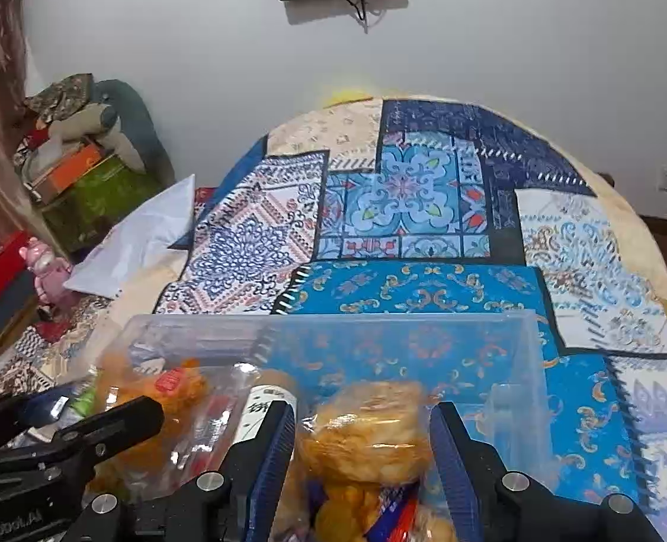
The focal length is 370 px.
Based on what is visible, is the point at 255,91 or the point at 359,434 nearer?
the point at 359,434

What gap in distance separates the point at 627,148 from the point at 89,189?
6.812 feet

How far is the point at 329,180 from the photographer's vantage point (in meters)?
0.443

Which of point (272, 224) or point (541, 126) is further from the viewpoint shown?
point (541, 126)

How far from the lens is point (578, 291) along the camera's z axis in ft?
0.815

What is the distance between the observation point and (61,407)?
5.66 inches

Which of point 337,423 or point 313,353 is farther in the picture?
point 313,353

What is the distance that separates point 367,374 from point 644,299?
25.2 centimetres

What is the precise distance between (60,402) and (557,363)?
0.297m

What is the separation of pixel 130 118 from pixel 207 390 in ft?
5.256

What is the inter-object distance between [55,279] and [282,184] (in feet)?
2.657

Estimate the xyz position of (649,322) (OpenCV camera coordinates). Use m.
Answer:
(0.250, 0.030, 0.209)

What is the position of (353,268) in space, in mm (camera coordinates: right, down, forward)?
(18, -3, 336)

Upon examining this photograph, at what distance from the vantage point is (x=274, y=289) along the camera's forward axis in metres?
0.354

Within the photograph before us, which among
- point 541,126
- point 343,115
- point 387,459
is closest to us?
point 387,459

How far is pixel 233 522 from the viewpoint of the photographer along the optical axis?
2.40 inches

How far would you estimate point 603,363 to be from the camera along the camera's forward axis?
0.187m

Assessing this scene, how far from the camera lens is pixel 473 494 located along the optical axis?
6.5 cm

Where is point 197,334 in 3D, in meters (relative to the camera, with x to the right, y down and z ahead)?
(-0.081, 0.036, 0.206)

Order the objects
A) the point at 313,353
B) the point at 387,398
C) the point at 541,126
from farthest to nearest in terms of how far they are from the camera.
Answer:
the point at 541,126, the point at 313,353, the point at 387,398

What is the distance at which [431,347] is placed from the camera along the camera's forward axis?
16.7 cm

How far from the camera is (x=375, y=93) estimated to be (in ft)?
3.918

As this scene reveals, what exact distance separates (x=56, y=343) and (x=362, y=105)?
0.782 meters
